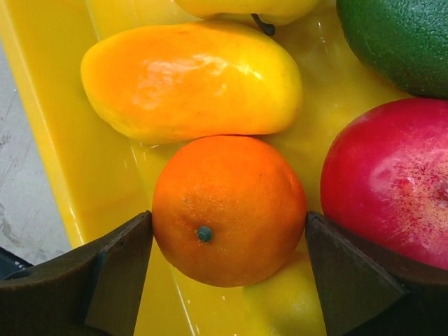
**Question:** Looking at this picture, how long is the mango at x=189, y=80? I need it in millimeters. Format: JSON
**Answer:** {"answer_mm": 109}

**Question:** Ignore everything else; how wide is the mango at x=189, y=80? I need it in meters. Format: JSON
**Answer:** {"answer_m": 0.053}

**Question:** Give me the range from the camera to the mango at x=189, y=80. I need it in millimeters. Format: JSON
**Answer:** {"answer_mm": 138}

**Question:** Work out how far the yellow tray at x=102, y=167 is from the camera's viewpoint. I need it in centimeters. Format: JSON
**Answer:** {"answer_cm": 17.1}

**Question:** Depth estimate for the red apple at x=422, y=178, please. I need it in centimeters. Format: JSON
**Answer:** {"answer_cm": 10.3}

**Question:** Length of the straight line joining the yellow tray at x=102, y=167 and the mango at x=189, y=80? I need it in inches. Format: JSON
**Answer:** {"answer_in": 2.9}

